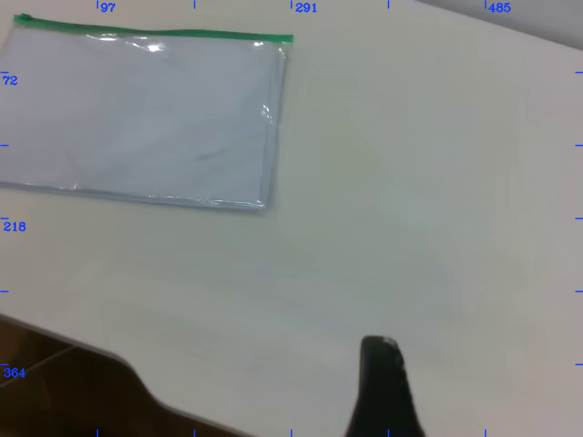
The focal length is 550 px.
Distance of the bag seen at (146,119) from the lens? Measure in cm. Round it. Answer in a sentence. The distance between the lens and the bag seen at (146,119) is 58 centimetres.
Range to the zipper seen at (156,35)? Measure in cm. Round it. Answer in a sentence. The zipper seen at (156,35) appears at a camera distance of 64 centimetres.
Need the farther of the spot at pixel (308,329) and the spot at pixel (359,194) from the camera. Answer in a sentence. Of the two, the spot at pixel (308,329) and the spot at pixel (359,194), the farther is the spot at pixel (359,194).
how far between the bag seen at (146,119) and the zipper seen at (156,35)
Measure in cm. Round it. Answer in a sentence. Measured point to point, the bag seen at (146,119) and the zipper seen at (156,35) are 12 centimetres apart.
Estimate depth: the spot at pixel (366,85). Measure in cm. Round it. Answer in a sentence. The depth of the spot at pixel (366,85) is 62 centimetres.
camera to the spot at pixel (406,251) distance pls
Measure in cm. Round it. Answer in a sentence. Looking through the camera, the spot at pixel (406,251) is about 52 centimetres away.
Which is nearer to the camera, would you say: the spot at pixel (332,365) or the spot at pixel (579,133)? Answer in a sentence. Of the spot at pixel (332,365) and the spot at pixel (579,133), the shallower in depth is the spot at pixel (332,365).
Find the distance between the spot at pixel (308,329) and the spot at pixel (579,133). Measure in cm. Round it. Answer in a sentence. The distance of the spot at pixel (308,329) from the spot at pixel (579,133) is about 38 centimetres.
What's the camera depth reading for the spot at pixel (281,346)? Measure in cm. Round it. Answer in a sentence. Relative to the camera, the spot at pixel (281,346) sits at a depth of 46 centimetres.
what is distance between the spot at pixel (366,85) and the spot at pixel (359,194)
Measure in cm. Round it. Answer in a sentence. As the crow flies, the spot at pixel (366,85) to the spot at pixel (359,194) is 15 centimetres.
